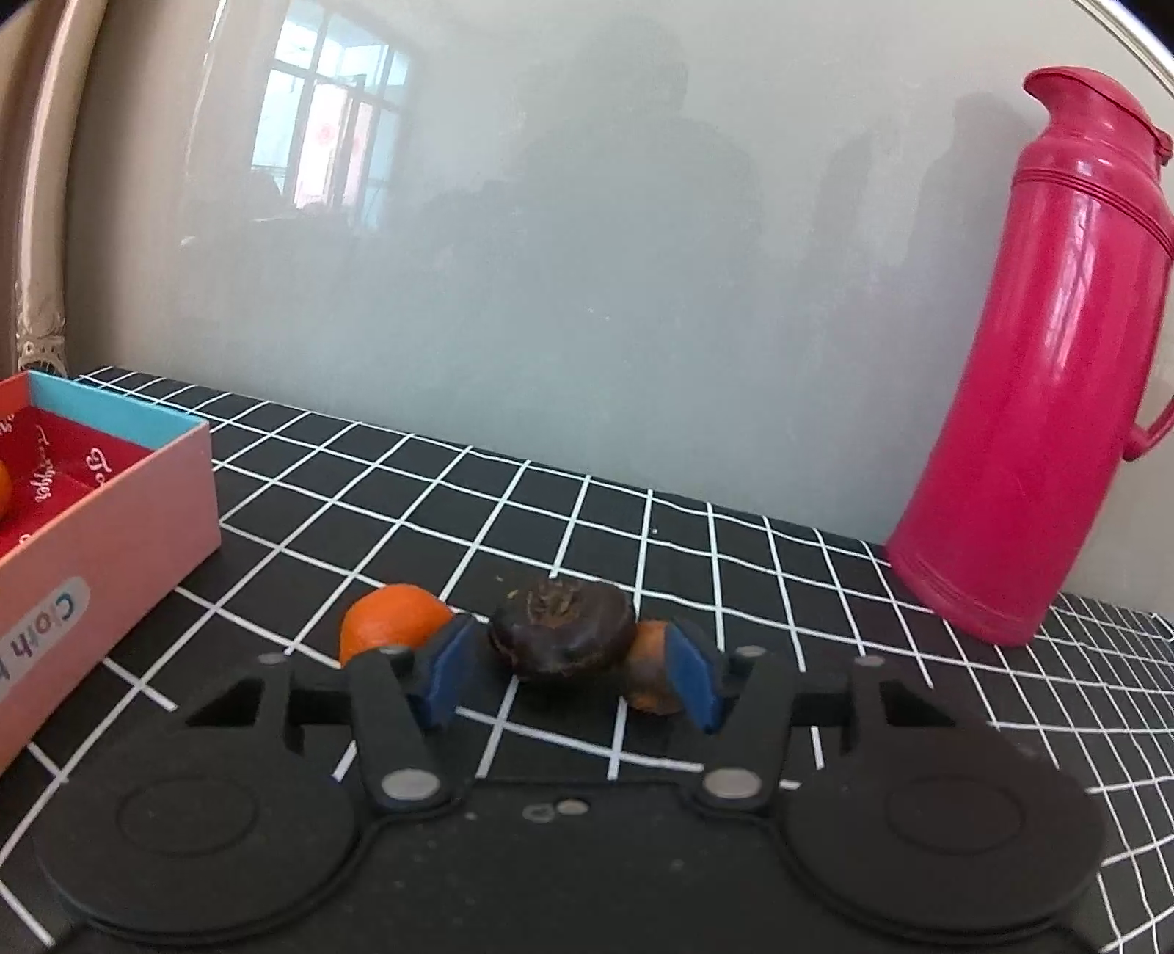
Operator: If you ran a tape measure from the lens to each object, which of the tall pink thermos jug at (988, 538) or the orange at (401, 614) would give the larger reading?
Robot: the tall pink thermos jug
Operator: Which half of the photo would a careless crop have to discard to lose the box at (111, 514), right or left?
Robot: left
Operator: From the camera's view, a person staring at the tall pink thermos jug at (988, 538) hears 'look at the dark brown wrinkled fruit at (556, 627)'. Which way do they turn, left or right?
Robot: left
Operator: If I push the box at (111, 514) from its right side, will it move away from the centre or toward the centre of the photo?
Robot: away from the centre
